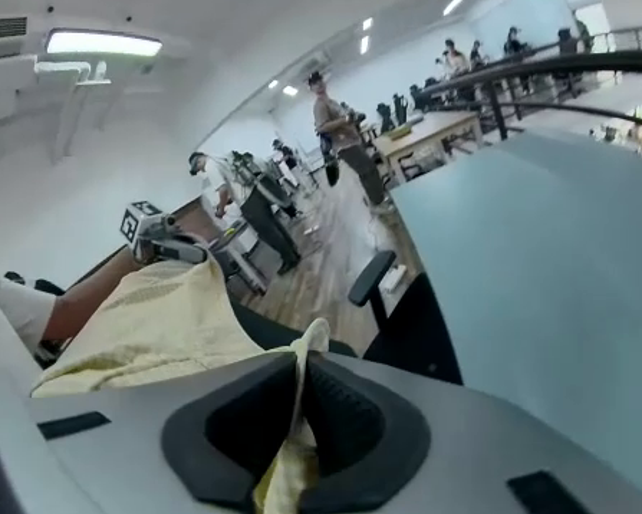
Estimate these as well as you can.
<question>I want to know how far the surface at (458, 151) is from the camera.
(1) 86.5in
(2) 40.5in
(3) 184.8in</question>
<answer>1</answer>
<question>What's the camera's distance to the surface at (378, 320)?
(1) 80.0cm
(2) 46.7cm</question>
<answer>1</answer>
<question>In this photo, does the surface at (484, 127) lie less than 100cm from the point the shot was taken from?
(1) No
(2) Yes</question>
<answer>1</answer>
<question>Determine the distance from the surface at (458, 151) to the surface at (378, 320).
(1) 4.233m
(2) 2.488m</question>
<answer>2</answer>
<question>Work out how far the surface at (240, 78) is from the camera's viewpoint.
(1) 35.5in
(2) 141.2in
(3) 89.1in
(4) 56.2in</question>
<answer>3</answer>
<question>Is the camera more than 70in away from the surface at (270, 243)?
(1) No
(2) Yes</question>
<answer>2</answer>
